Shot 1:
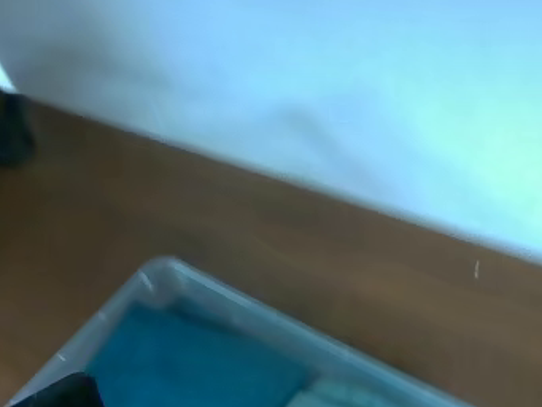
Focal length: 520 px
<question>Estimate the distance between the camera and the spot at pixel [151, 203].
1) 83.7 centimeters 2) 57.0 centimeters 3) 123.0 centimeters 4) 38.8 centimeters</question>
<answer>1) 83.7 centimeters</answer>
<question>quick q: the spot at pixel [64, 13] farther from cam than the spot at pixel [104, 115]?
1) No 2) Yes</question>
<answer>1) No</answer>
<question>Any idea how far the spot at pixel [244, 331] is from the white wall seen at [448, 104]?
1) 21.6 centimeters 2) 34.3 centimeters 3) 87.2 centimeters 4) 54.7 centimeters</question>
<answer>2) 34.3 centimeters</answer>
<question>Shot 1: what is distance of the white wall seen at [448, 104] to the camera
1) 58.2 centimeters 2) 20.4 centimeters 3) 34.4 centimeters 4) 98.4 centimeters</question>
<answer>1) 58.2 centimeters</answer>
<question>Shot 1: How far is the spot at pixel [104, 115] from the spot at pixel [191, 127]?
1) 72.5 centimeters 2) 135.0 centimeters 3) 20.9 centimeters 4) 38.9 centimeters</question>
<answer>3) 20.9 centimeters</answer>
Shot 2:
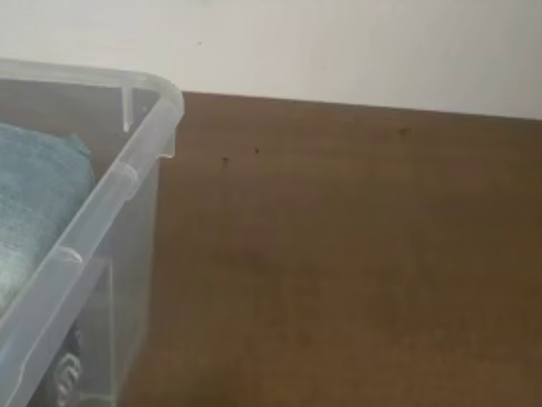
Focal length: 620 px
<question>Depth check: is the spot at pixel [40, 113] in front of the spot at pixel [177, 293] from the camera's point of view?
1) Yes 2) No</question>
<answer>1) Yes</answer>
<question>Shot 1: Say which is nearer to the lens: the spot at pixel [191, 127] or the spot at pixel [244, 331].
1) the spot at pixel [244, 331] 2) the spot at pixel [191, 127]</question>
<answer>1) the spot at pixel [244, 331]</answer>
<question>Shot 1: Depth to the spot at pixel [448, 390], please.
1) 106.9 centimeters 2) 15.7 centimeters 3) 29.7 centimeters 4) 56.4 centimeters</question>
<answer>4) 56.4 centimeters</answer>
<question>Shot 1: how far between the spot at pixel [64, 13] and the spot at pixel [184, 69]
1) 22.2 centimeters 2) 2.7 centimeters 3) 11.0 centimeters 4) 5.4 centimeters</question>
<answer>1) 22.2 centimeters</answer>
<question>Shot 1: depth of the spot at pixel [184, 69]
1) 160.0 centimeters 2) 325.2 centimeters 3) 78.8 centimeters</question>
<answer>3) 78.8 centimeters</answer>
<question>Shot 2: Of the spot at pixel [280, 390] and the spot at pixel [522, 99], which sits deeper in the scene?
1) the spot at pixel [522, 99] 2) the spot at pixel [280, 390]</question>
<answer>1) the spot at pixel [522, 99]</answer>
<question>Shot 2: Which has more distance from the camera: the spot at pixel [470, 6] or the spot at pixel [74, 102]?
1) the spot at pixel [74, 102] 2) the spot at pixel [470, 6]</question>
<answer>2) the spot at pixel [470, 6]</answer>
